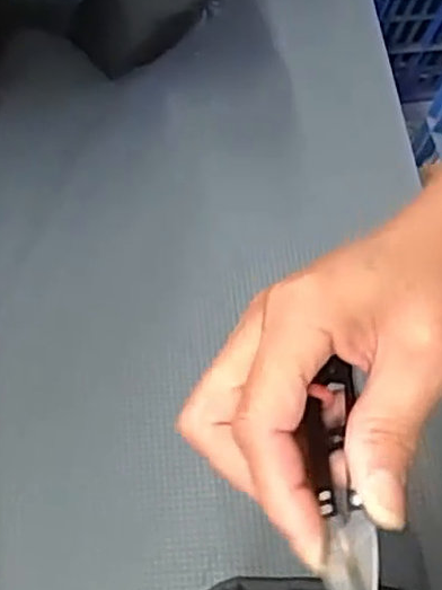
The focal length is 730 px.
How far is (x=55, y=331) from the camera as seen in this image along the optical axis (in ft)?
1.363

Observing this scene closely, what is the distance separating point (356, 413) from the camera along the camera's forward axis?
22.4 cm

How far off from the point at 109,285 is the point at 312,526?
256 mm

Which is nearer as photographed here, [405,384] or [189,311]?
[405,384]

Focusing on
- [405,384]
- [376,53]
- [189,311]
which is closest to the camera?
[405,384]

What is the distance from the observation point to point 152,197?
476 mm

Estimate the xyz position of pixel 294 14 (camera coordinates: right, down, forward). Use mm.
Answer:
(52, -201, 521)

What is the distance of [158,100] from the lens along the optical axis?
480 mm

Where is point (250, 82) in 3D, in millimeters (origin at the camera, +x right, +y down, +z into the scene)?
(20, -149, 511)

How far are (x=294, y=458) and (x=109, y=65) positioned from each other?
0.328m

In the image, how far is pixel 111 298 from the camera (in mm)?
435

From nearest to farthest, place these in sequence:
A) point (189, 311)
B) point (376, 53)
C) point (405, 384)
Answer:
point (405, 384) < point (189, 311) < point (376, 53)

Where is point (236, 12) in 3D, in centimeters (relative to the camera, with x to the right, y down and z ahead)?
(1.0, -19.4, 49.6)

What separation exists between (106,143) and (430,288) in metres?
0.295

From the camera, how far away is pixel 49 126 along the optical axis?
0.451 metres

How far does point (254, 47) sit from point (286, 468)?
1.217ft

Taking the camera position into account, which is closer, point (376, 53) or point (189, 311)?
point (189, 311)

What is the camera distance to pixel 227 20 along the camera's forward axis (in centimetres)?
49.5

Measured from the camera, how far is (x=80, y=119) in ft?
1.510

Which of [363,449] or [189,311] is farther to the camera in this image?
[189,311]

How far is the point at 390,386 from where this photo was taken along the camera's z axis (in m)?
0.219

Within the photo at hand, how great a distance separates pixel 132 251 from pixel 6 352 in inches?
4.21

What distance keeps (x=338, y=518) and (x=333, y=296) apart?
0.064 metres
